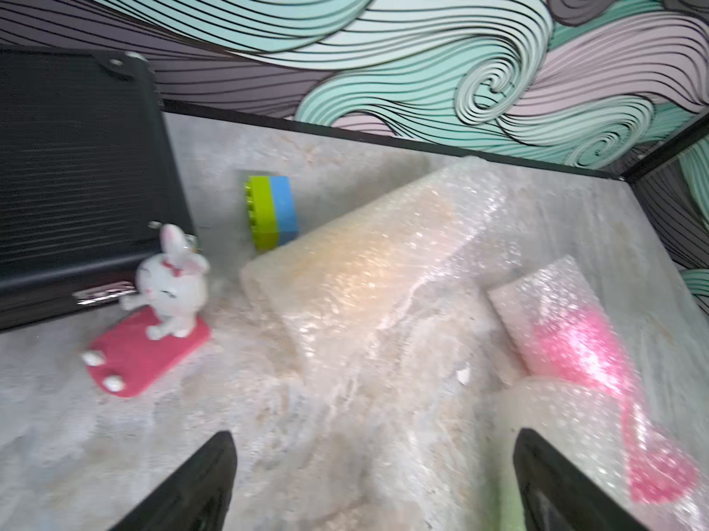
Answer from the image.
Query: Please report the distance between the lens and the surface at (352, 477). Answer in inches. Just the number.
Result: 9.8
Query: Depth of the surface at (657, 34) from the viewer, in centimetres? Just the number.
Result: 38.9
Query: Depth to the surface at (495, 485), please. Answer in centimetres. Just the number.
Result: 27.6
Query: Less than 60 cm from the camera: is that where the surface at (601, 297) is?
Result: Yes
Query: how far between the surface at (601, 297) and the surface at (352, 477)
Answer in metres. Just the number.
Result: 0.441
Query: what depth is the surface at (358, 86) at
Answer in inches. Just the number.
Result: 15.3
